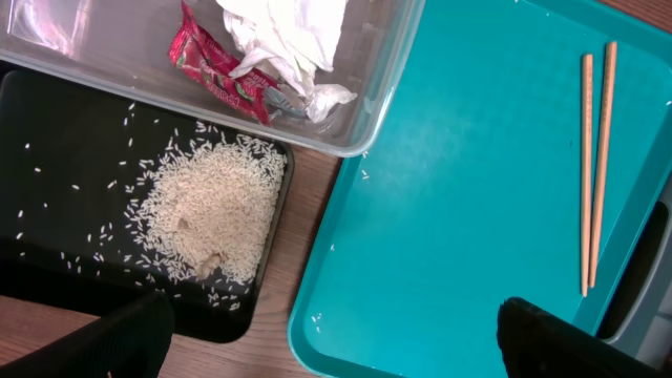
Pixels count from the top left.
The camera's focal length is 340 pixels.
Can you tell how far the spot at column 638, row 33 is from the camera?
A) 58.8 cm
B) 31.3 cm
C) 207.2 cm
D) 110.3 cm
B
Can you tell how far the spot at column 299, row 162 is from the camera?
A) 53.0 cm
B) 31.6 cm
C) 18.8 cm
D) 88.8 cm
B
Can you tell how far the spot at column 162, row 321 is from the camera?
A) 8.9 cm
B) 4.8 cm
A
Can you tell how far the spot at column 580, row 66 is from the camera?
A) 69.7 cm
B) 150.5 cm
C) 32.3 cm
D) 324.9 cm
C
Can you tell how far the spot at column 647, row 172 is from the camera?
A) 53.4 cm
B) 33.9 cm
B
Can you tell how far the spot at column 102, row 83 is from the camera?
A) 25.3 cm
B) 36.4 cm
A
